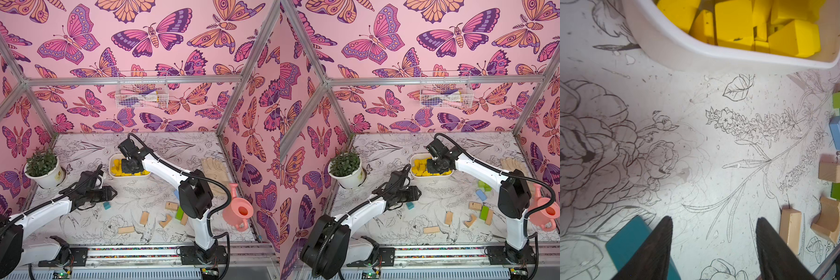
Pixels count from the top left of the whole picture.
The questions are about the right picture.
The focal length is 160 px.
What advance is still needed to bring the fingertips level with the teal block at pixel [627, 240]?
1.3 cm

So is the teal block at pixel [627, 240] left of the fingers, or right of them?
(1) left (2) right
(1)

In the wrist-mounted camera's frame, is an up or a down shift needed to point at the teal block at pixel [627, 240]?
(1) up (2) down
(2)

